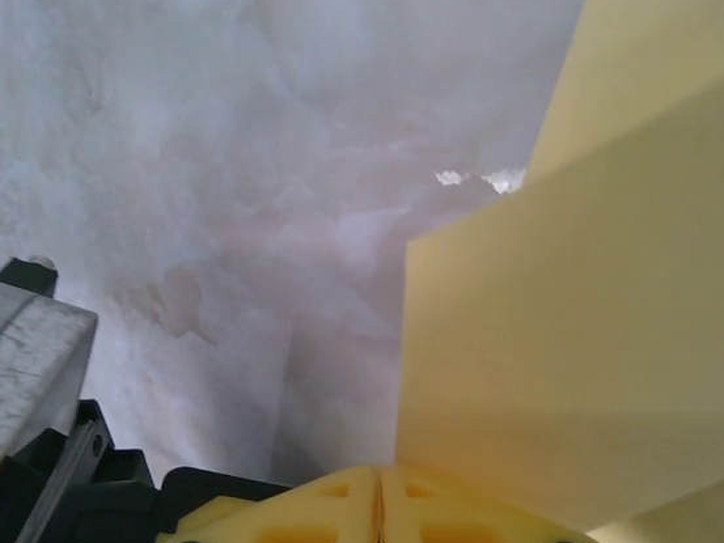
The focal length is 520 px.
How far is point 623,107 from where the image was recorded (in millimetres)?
71

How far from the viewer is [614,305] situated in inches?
3.04

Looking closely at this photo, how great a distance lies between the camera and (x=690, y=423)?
0.239 feet

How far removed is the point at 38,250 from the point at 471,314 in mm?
257

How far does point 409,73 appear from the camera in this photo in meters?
0.094

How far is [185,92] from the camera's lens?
14.4cm

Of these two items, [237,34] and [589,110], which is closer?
[589,110]

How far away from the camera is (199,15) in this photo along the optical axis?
13.2cm

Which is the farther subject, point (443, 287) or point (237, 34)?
point (237, 34)

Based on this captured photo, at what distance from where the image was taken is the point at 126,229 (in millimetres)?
191

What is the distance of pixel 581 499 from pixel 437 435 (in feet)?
0.098

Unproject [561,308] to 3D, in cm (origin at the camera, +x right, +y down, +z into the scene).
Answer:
(3.3, 0.6, 8.3)

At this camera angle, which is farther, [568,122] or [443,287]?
[443,287]

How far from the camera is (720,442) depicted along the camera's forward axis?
71 millimetres

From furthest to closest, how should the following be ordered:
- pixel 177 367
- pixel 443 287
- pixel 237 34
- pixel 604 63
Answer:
pixel 177 367, pixel 237 34, pixel 443 287, pixel 604 63

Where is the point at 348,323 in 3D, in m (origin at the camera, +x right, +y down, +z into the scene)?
(-0.003, 0.012, 0.119)

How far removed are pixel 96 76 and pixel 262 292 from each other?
4.08 inches

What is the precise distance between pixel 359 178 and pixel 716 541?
8.7 centimetres

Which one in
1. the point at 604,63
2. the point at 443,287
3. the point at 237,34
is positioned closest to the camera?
the point at 604,63

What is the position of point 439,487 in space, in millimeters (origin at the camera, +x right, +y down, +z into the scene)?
(12, 33, 78)

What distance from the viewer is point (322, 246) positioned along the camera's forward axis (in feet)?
0.393

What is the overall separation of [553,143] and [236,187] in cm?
8.6
